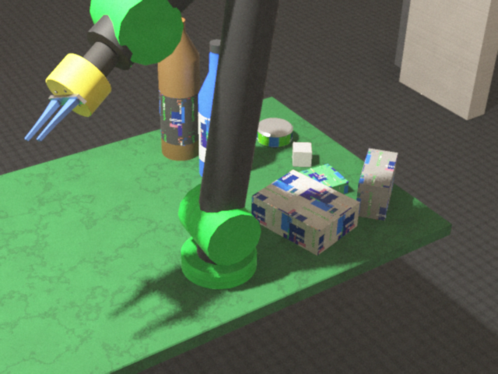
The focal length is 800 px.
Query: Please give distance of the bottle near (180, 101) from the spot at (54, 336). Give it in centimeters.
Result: Roughly 59 cm
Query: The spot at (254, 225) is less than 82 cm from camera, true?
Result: No
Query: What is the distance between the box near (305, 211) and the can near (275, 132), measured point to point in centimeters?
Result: Roughly 34 cm
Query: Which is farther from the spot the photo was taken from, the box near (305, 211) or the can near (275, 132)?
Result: The can
